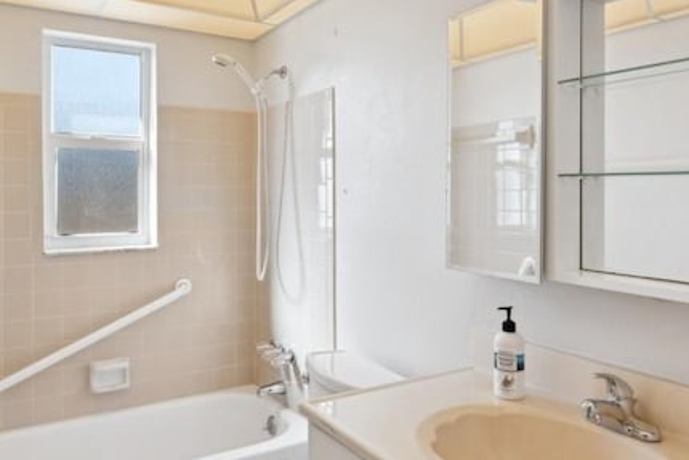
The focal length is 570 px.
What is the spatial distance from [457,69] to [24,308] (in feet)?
6.80

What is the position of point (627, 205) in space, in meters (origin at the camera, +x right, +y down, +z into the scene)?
(0.64, -0.06, 1.29)

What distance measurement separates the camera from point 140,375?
8.97 ft

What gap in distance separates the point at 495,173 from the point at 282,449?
130 centimetres

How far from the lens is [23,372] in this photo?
7.98 feet

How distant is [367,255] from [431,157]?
514 millimetres

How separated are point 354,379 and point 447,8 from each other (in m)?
1.21

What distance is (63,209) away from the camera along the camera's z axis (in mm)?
2594

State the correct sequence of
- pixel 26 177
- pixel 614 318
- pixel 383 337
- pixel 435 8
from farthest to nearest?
pixel 26 177, pixel 383 337, pixel 435 8, pixel 614 318

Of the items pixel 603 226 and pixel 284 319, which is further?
pixel 284 319

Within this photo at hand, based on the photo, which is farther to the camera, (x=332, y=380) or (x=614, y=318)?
(x=332, y=380)

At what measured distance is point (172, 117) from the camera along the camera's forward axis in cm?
273

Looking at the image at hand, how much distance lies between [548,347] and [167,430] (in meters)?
1.94

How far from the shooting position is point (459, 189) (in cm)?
164

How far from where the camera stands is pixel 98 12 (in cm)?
245

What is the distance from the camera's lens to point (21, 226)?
244 cm

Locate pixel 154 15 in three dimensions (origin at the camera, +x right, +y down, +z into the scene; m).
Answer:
(-0.86, -0.97, 2.49)

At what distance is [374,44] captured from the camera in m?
2.03

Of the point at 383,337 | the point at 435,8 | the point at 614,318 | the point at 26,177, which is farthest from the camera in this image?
the point at 26,177

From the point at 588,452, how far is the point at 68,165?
237cm

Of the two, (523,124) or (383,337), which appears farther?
(383,337)

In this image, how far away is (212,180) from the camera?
9.38 ft

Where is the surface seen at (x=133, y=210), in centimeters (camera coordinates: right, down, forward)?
(-102, -10, 275)
